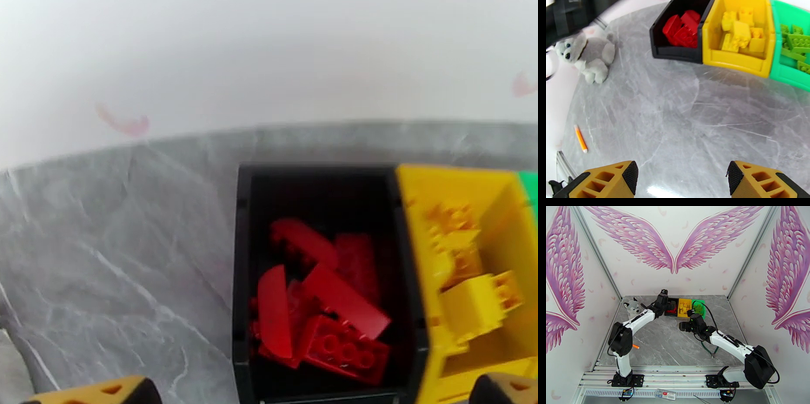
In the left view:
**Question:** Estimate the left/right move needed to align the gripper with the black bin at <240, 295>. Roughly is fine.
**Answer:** 49 millimetres left

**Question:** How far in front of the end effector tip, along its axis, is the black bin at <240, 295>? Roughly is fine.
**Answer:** about 112 millimetres

